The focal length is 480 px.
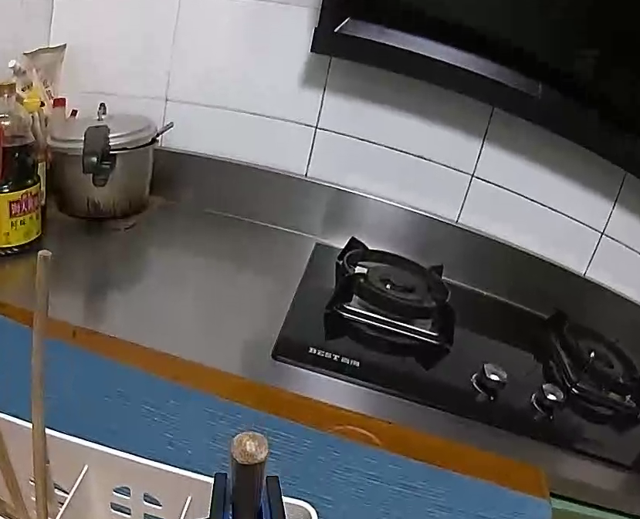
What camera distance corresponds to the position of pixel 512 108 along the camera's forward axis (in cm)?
82.4

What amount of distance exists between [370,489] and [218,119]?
31.84 inches

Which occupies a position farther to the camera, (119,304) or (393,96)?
(393,96)

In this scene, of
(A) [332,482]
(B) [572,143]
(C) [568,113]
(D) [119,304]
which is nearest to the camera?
(A) [332,482]

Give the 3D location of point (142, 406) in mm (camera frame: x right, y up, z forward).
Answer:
(-170, -138, 418)

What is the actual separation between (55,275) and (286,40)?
0.624m

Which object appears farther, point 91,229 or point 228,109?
point 228,109

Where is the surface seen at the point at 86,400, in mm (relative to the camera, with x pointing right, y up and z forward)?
(-225, -131, 406)

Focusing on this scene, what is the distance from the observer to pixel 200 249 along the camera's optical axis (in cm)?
83.7

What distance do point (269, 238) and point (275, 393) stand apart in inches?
19.11

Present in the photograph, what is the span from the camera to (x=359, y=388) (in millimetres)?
589

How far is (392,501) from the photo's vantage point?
385 mm

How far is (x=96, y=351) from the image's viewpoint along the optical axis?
0.502 metres

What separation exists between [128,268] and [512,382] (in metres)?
0.640

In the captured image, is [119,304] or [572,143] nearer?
[119,304]

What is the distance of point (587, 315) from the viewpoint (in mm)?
967

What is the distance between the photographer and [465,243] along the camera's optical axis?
96.7 centimetres

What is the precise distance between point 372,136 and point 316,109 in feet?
0.399

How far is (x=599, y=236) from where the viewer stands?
933mm

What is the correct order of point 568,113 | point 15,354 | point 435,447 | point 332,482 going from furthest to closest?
point 568,113, point 435,447, point 15,354, point 332,482

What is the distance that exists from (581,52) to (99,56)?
0.982m

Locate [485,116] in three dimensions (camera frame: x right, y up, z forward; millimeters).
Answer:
(336, 298, 891)

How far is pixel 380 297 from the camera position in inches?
29.19
